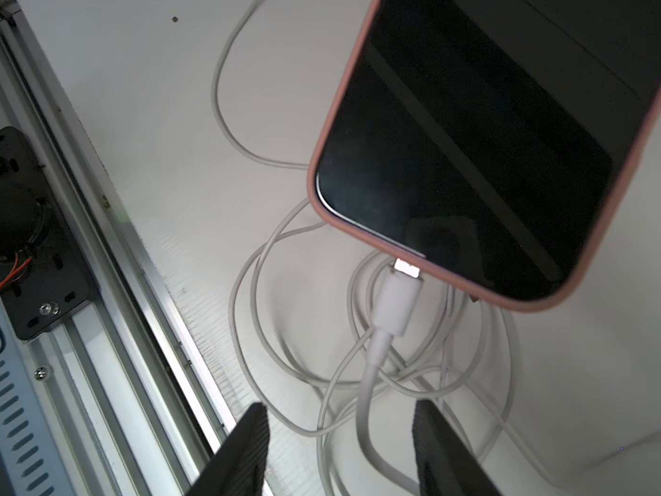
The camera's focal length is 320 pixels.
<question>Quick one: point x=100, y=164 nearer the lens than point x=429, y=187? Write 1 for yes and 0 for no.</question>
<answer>0</answer>
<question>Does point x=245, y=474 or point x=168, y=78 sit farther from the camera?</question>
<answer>Point x=168, y=78.</answer>
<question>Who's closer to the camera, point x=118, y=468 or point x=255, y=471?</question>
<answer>Point x=255, y=471.</answer>
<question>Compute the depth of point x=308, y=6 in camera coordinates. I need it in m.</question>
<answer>0.37 metres.</answer>
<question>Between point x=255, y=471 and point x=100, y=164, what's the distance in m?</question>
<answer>0.36 metres.</answer>
